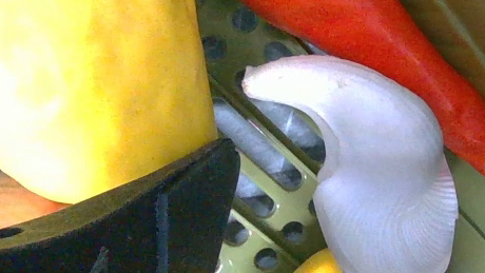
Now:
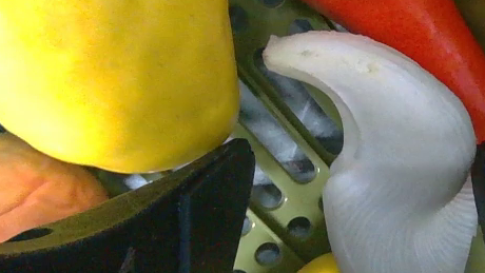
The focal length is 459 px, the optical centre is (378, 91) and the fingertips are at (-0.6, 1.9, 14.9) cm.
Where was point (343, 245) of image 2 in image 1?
[337, 240]
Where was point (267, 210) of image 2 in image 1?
[261, 218]
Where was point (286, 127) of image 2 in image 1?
[273, 141]
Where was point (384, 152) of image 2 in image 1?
[362, 155]
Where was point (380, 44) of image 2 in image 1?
[345, 61]
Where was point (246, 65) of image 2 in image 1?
[228, 87]
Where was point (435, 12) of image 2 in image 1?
[392, 24]
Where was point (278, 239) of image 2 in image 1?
[275, 244]
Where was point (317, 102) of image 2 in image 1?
[298, 116]
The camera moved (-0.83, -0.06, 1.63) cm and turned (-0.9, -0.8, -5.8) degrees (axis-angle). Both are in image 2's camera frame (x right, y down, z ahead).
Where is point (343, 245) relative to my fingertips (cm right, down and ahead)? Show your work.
In image 1: (337, 240)
Lens distortion: small
Corrected for the turn = (337, 240) rotated by (0.9, 0.8, 5.8) degrees = (329, 227)
Parallax in y = 227 - 245 = -18 px
Pixels from centre = 227 - 91 = 136 px
Depth = (focal length * move down - pixels from centre * move ahead) / parallax = (459 * (-0.06) - 136 * 1.63) / (-18) = (-27.54 - 221.68) / (-18) = -249.22 / (-18) = 13.8 cm
Right of the camera = (x - centre x) * depth / focal length = (343 - 378) * 13.8 / 459 = -1.1 cm
Down from the camera = (y - centre y) * depth / focal length = (245 - 91) * 13.8 / 459 = 4.6 cm
From the fingertips = (right, down, depth) - fingertips = (-1.1, 4.6, 13.8) - (-0.6, 1.9, 14.9) = (-0.5, 2.7, -1.1) cm
Between the fingers? maybe
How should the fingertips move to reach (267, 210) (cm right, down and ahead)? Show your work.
In image 1: (261, 218)
Lens distortion: small
Corrected for the turn = (261, 218) rotated by (0.9, 0.8, 5.8) degrees = (256, 198)
Parallax in y = 198 - 210 = -12 px
Pixels from centre = 198 - 91 = 107 px
Depth = (focal length * move down - pixels from centre * move ahead) / parallax = (459 * (-0.06) - 107 * 1.63) / (-12) = (-27.54 - 174.41) / (-12) = -201.95 / (-12) = 16.8 cm
Right of the camera = (x - centre x) * depth / focal length = (267 - 378) * 16.8 / 459 = -4.1 cm
Down from the camera = (y - centre y) * depth / focal length = (210 - 91) * 16.8 / 459 = 4.4 cm
From the fingertips = (right, down, depth) - fingertips = (-4.1, 4.4, 16.8) - (-0.6, 1.9, 14.9) = (-3.5, 2.5, 1.9) cm
Between the fingers? no
